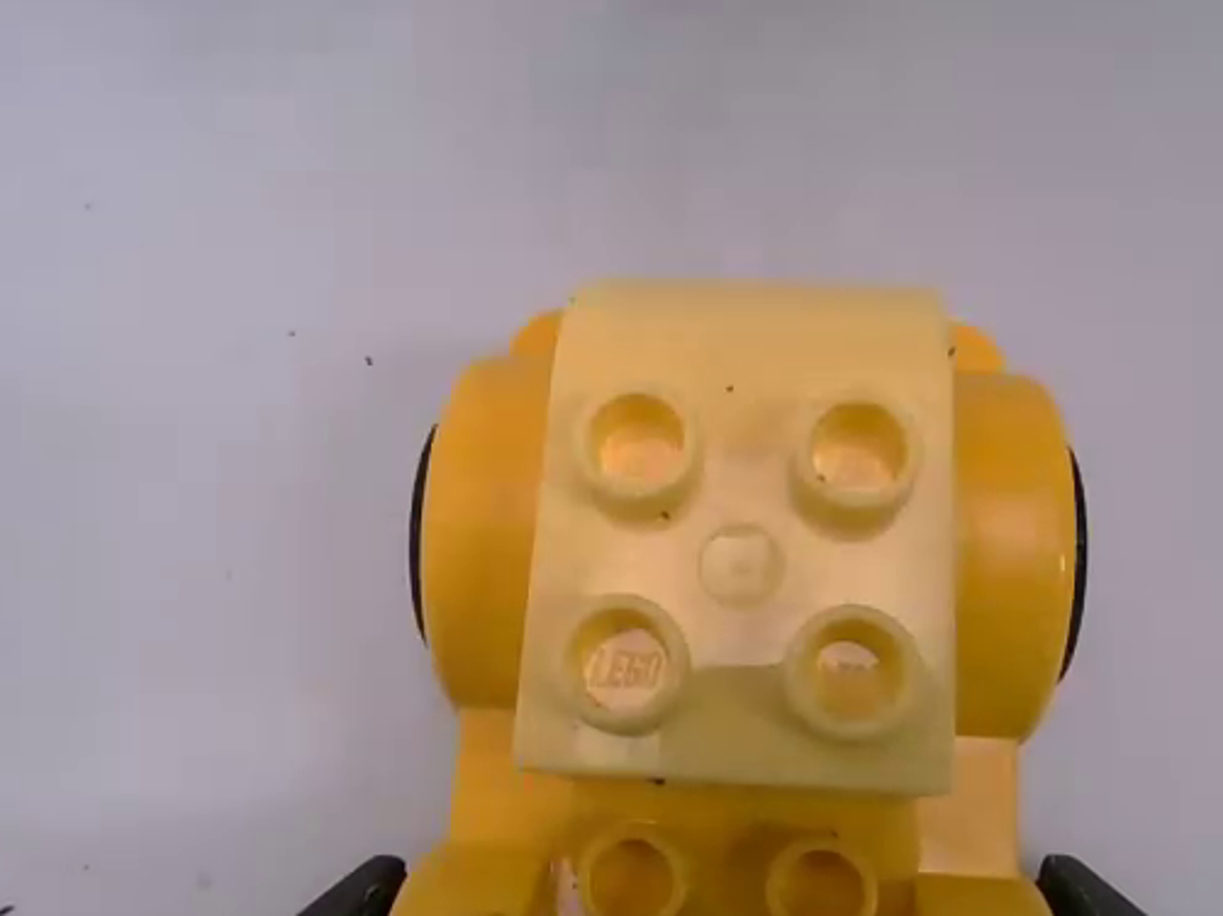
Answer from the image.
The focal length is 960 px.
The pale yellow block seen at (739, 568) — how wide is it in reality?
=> 31 millimeters
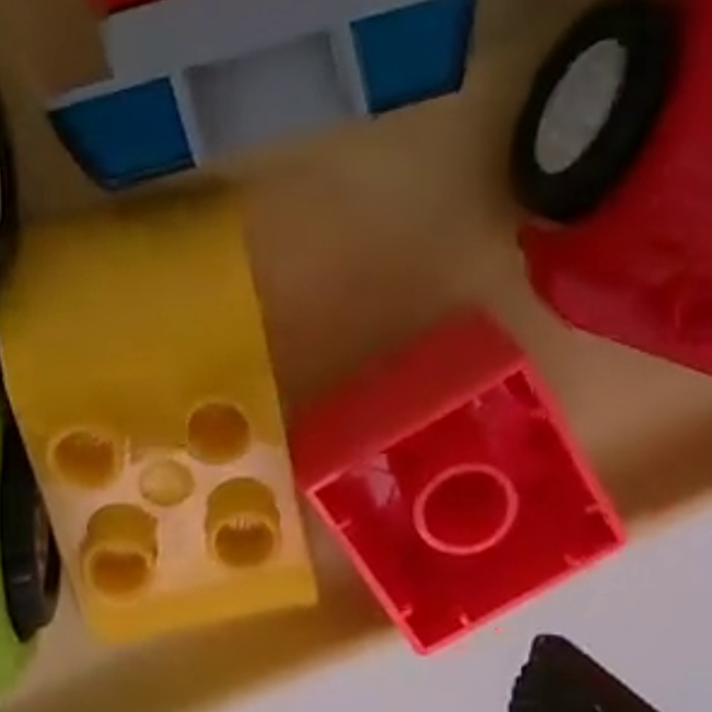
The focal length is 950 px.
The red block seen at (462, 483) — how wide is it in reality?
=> 32 millimeters
